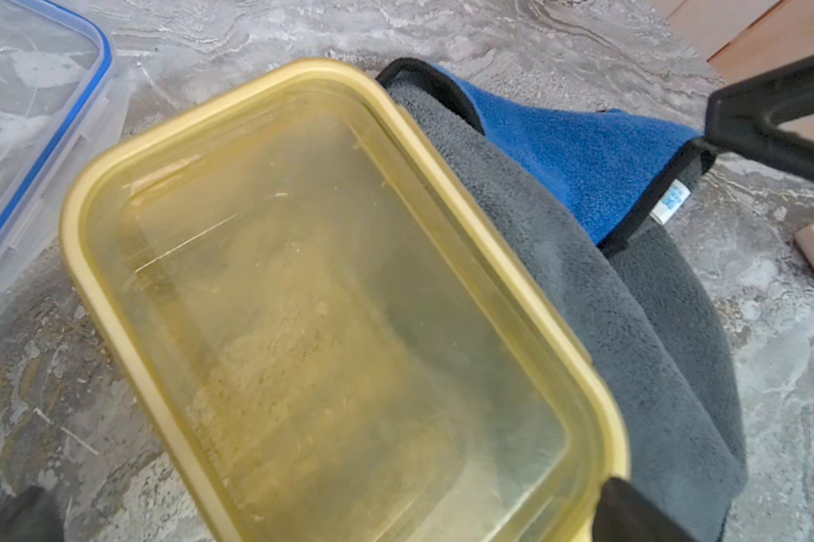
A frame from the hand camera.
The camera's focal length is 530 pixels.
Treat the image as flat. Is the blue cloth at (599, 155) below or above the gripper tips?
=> above
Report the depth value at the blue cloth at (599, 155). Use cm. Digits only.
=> 27.3
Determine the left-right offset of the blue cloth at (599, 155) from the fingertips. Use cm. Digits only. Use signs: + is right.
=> 13.8
